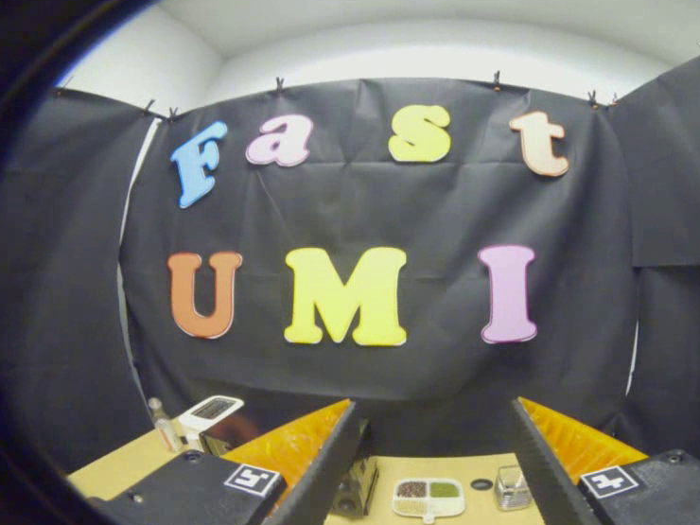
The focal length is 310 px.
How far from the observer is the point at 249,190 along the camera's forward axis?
0.968 m

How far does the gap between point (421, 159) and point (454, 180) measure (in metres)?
0.125

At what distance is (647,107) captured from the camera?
48.9 cm

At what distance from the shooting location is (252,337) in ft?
2.905

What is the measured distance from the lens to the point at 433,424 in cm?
73.0

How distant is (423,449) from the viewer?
0.723 meters

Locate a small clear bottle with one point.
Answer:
(157, 423)

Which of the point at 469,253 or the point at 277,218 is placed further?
the point at 277,218

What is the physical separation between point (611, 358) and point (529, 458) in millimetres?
913

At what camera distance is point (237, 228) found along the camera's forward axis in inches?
37.52

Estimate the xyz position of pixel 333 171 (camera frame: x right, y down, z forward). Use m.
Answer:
(-0.066, -0.321, 0.915)

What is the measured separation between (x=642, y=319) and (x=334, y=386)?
98.0 centimetres

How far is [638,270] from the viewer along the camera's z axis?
2.051 feet

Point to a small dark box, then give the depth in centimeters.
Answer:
[354,492], 38.9 centimeters

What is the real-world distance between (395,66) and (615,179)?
923 mm

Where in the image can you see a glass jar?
(509, 487)

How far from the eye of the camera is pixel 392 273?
2.756 feet

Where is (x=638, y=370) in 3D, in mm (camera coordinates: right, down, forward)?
(853, 378, 555)

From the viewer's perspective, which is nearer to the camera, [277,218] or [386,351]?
[386,351]

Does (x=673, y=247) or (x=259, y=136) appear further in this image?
(x=259, y=136)
